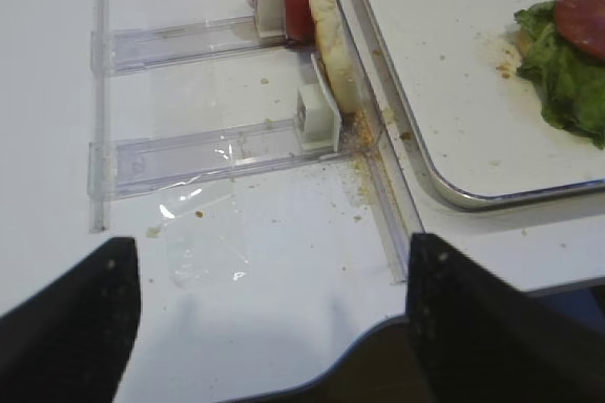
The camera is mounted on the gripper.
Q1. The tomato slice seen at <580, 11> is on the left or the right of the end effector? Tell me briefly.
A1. Right!

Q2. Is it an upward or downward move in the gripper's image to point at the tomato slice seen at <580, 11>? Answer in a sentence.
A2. Shift up.

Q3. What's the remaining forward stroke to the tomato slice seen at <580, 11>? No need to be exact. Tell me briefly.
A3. 0.24 meters from the fingertips.

